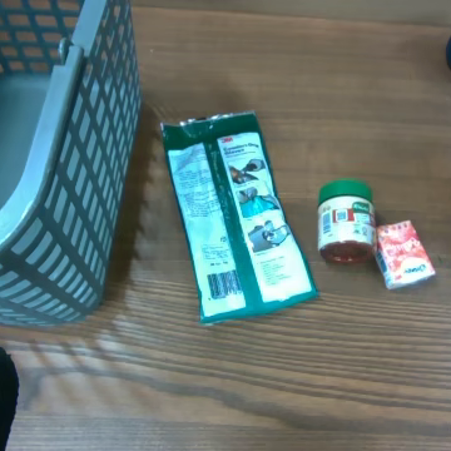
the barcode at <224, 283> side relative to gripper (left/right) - Left.
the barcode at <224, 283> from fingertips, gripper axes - Left: 25 millimeters; down: 196 millimeters; forward: 325 millimeters.
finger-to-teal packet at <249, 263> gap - 390 millimeters.
